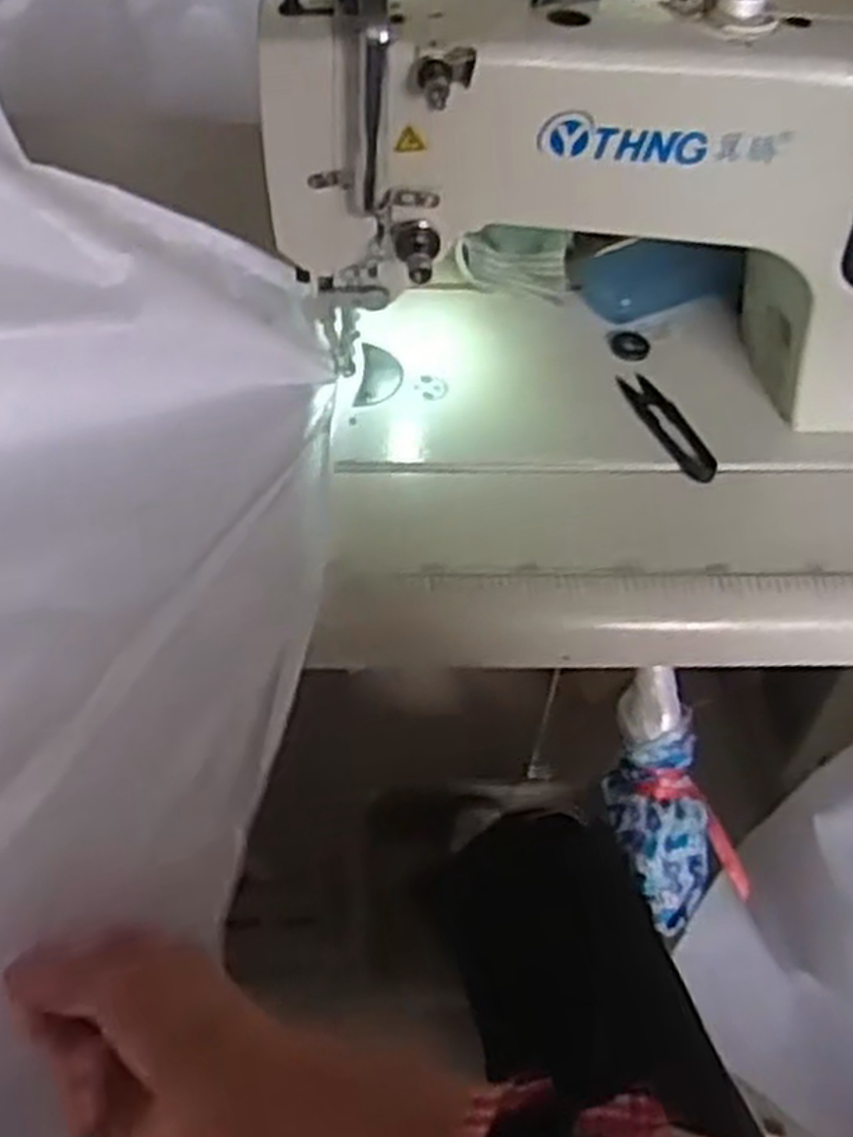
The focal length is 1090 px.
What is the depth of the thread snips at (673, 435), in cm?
66.0
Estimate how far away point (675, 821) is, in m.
0.721
